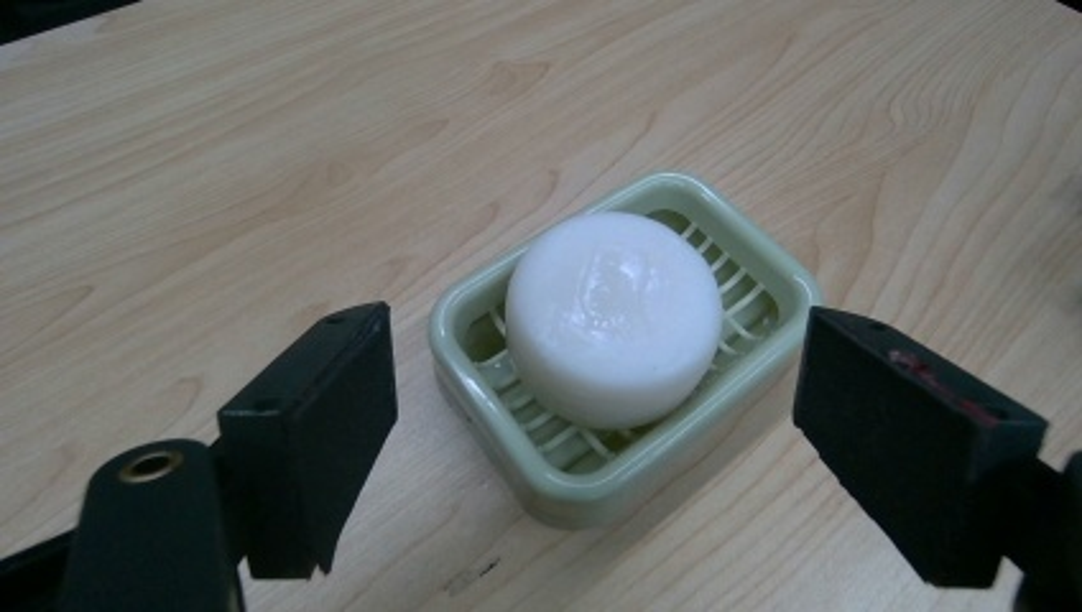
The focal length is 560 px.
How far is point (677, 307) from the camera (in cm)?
15.9
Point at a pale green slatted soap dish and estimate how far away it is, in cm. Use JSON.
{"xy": [751, 350], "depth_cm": 18.0}
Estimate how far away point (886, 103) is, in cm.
28.9
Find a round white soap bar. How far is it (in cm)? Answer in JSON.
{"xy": [613, 314], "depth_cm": 15.7}
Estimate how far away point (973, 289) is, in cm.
23.1
